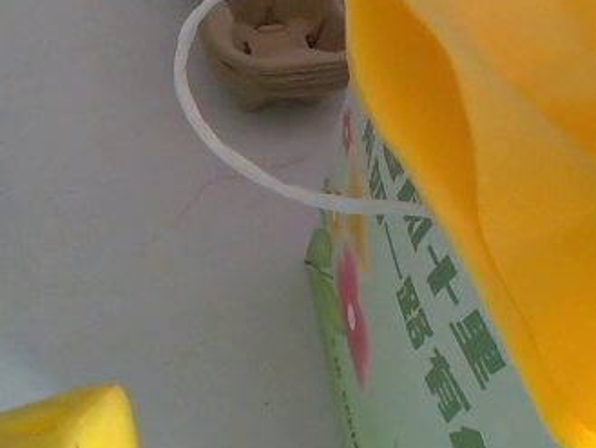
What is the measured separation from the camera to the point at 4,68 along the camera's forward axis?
48.3cm

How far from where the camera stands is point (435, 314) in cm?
21.4

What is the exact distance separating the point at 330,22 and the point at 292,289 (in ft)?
0.592

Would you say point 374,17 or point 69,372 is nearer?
point 374,17

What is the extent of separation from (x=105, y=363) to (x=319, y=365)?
11.4 cm

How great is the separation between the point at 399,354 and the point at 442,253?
70 millimetres

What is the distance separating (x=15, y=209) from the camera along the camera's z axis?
0.432 meters

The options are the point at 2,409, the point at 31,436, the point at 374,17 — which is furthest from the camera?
the point at 2,409

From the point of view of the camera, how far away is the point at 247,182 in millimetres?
464

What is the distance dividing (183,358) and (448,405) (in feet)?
0.700

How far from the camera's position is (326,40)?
0.478 meters

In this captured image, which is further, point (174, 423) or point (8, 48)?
point (8, 48)

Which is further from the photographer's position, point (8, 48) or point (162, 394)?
point (8, 48)

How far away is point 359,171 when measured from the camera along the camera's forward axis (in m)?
0.278

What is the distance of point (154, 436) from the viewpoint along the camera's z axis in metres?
0.379

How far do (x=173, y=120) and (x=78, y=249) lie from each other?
0.109m

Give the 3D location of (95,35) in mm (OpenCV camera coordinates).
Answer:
(-144, -134, 510)

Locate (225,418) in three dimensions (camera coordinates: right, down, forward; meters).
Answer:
(-0.037, 0.100, 0.388)

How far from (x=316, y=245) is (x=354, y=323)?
0.293 ft

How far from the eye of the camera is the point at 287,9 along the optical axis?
494 mm

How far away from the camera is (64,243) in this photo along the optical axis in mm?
425

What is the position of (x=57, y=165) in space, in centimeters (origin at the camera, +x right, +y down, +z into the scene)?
(-14.7, -3.6, 45.1)

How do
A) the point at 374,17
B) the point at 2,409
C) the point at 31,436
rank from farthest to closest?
the point at 2,409 > the point at 374,17 > the point at 31,436
